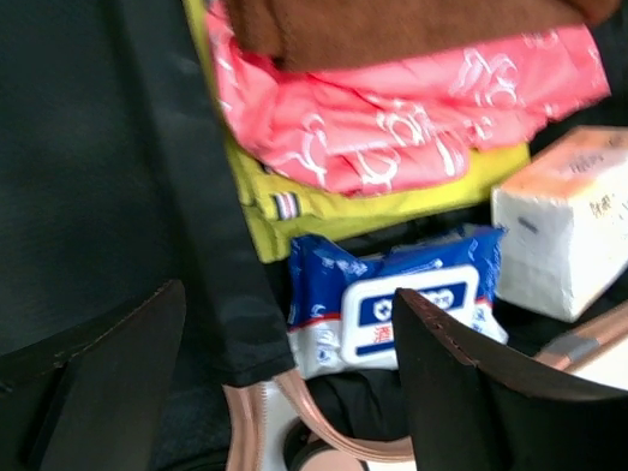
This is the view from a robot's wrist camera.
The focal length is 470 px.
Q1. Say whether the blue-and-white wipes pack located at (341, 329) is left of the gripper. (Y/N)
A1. N

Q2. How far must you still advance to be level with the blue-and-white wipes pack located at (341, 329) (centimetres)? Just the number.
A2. 6.2

